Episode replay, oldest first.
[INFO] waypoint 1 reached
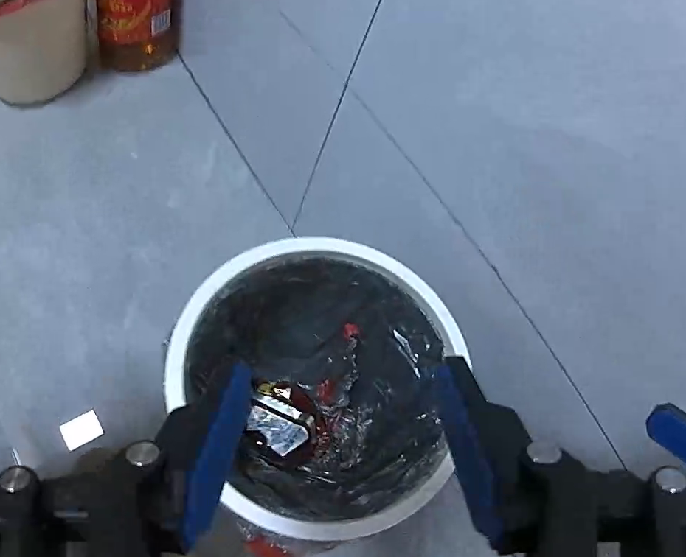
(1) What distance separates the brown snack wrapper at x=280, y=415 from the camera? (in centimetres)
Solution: Estimated at 47.2 cm.
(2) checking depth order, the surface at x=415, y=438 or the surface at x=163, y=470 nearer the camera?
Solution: That would be the surface at x=163, y=470.
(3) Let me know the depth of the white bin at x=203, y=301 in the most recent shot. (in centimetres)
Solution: About 33.5 cm from the camera.
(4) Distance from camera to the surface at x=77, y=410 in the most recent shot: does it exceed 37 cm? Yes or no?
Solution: yes
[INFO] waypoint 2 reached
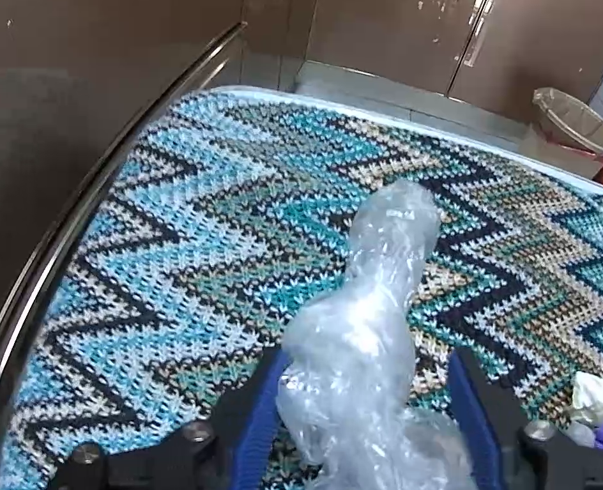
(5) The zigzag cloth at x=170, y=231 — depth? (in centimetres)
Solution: 18.1 cm.
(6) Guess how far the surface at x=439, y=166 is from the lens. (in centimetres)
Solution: 22.8 cm.
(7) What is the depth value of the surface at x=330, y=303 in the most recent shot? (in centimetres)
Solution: 12.6 cm.
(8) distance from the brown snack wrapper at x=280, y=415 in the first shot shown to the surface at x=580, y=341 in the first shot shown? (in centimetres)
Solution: Just about 31.1 cm.
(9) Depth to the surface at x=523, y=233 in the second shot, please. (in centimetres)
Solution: 20.5 cm from the camera.
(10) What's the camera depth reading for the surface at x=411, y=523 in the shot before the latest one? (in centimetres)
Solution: 54.7 cm or so.
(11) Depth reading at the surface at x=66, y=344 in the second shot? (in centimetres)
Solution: 14.0 cm or so.
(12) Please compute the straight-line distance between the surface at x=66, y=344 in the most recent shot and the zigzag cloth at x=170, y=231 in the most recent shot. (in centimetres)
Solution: Roughly 7.2 cm.
